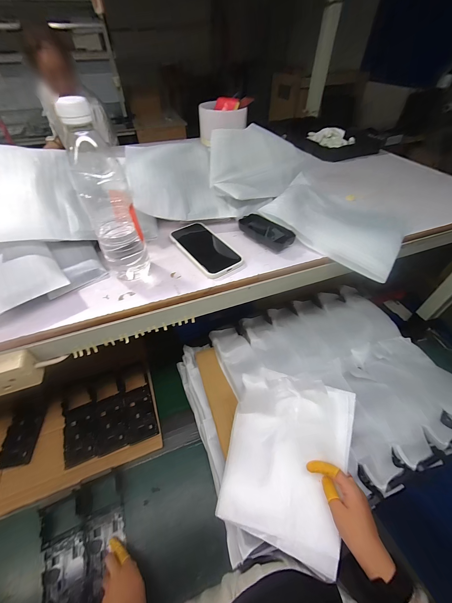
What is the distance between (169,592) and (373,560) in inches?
17.21

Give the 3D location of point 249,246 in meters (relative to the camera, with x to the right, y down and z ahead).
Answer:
(0.044, -0.104, 0.455)

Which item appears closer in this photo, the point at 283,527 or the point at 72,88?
the point at 283,527

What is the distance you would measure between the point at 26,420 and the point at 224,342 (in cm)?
59.9

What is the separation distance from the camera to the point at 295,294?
725 mm

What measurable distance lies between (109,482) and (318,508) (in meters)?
0.475

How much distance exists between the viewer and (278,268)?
16.26 inches

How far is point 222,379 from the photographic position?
0.625m

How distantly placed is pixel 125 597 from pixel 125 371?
0.474 m

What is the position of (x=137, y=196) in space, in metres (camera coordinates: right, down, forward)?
(-0.160, -0.188, 0.434)

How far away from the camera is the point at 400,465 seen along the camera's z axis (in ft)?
1.562

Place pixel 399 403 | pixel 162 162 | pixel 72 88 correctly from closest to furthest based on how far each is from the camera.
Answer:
pixel 162 162 → pixel 399 403 → pixel 72 88

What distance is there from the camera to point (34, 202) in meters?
0.385

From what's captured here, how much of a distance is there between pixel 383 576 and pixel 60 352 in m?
0.537

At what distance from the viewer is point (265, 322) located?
2.336ft

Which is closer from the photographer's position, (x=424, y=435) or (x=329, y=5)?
(x=424, y=435)

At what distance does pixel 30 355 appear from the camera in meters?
0.341

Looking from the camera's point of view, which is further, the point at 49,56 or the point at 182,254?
the point at 49,56

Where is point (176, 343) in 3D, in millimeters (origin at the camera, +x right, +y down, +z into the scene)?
(-162, 136, 787)

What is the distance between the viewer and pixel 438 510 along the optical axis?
2.644ft

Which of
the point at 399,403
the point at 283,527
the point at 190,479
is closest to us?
the point at 283,527

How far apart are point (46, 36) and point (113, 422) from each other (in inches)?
60.37

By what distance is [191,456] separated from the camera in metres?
0.630
